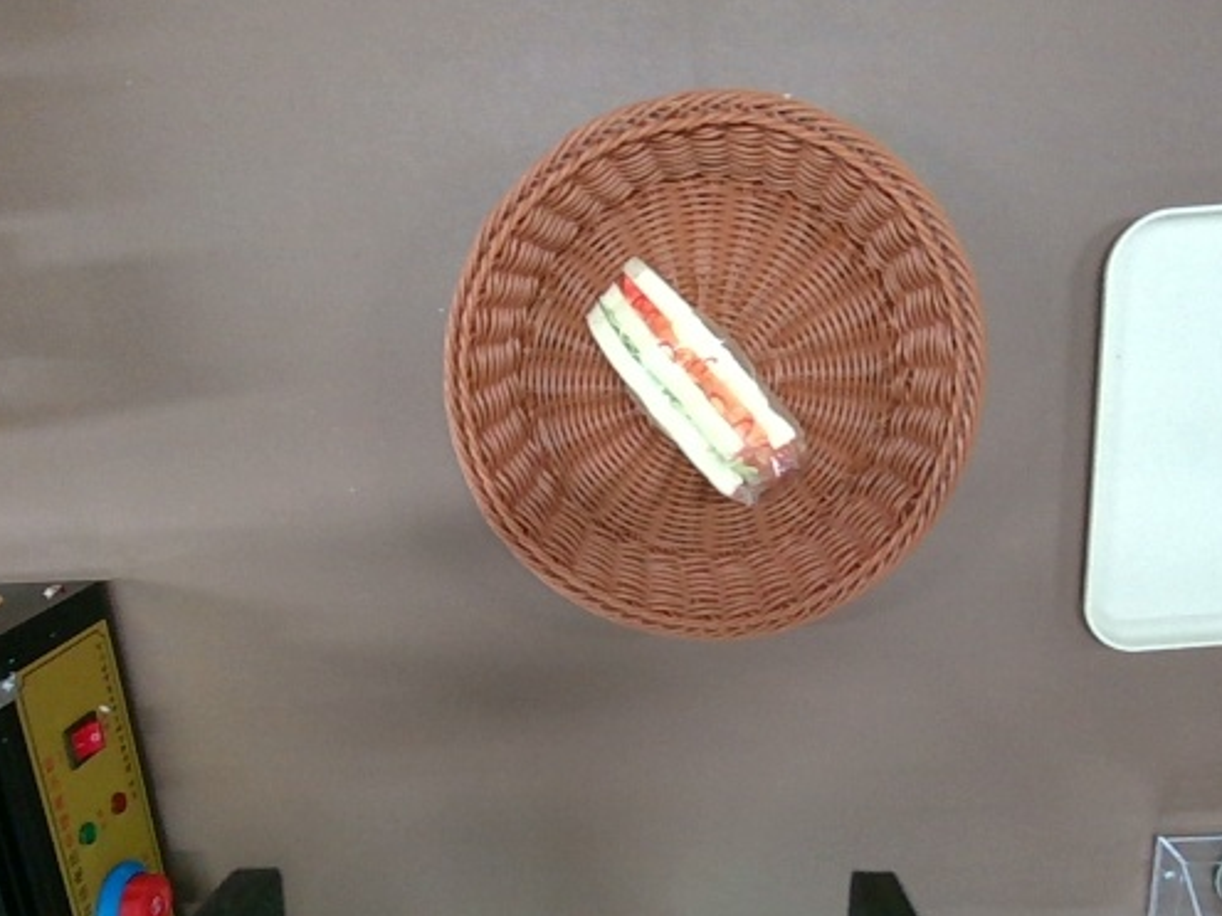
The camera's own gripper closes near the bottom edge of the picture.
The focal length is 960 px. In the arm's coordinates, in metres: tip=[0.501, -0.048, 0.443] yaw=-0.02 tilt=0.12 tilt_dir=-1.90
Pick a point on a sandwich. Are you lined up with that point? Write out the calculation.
Sandwich: at (694, 381)
Going straight down, the gripper lands at: (646, 470)
Offset right in the picture ≈ 0.027 m
Offset up in the picture ≈ 0.059 m
Picture right, in the arm's axes = (cos(yaw), sin(yaw)) = (cos(-0.02), sin(-0.02)) = (1.000, -0.020)
Picture up, in the arm's axes = (-sin(yaw), cos(yaw)) = (0.020, 1.000)
Move = offset right × picture right + offset up × picture up = 0.027 × (1.000, -0.020) + 0.059 × (0.020, 1.000) = (0.028, 0.058) m
New position = tip + move = (0.501, -0.048) + (0.028, 0.058) = (0.529, 0.010) m
Length of the move = √(0.028² + 0.058²) = 0.064 m
Lined up (within 0.02 m)? 0.064 ≥ 0.02, so no
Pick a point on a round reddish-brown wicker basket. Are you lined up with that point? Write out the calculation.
Round reddish-brown wicker basket: at (569, 499)
Going straight down, the gripper lands at: (646, 470)
Offset right in the picture ≈ -0.047 m
Offset up in the picture ≈ -0.018 m
Picture right, in the arm's axes = (cos(yaw), sin(yaw)) = (cos(-0.02), sin(-0.02)) = (1.000, -0.020)
Picture up, in the arm's axes = (-sin(yaw), cos(yaw)) = (0.020, 1.000)
Move = offset right × picture right + offset up × picture up = -0.047 × (1.000, -0.020) + (-0.018) × (0.020, 1.000) = (-0.047, -0.017) m
New position = tip + move = (0.501, -0.048) + (-0.047, -0.017) = (0.454, -0.065) m
Length of the move = √((-0.047)² + (-0.017)²) = 0.050 m
Lined up (within 0.02 m)? 0.050 ≥ 0.02, so no
